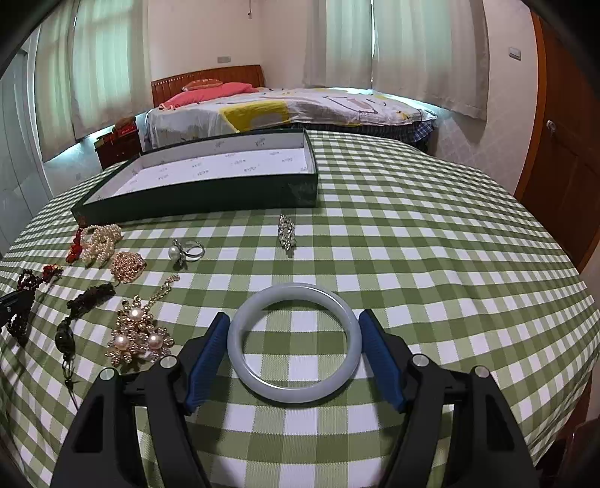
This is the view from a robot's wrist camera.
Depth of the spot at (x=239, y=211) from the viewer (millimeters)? ~216 millimeters
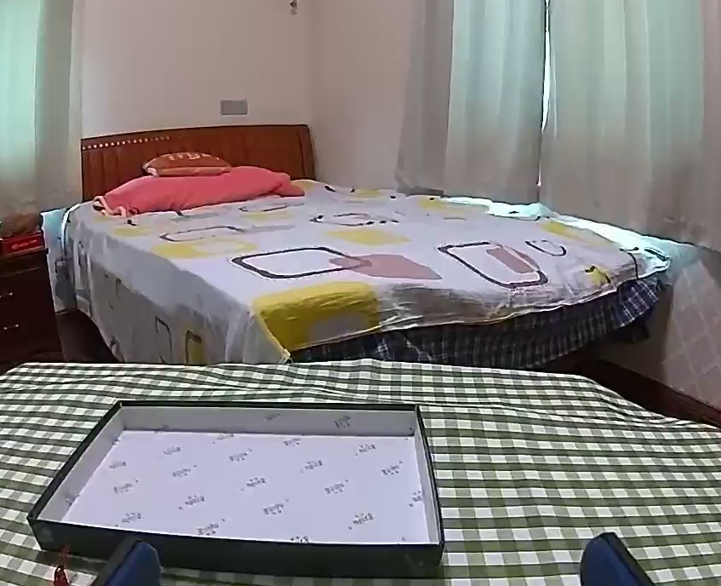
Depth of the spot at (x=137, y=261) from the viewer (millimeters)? ~1229 millimeters
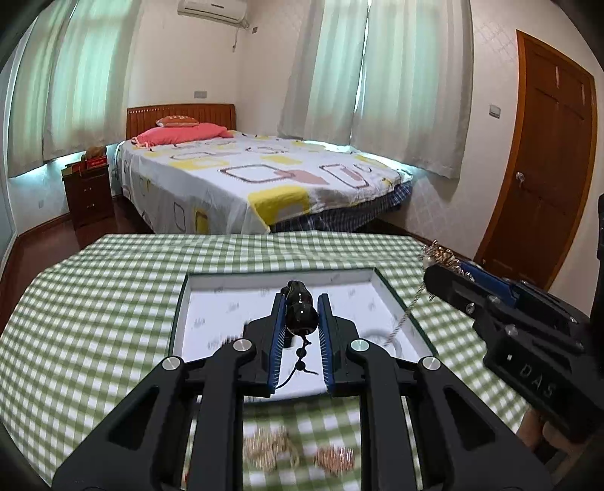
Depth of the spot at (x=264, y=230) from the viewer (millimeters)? ~573 millimeters
